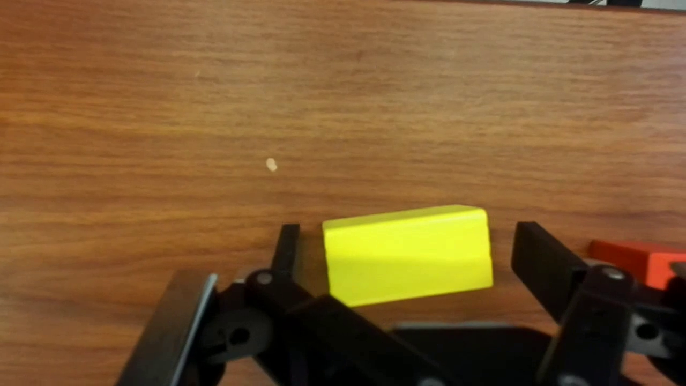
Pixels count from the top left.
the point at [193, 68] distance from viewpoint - 17.3 centimetres
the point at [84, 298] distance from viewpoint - 17.6 centimetres
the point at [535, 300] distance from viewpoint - 18.7 centimetres
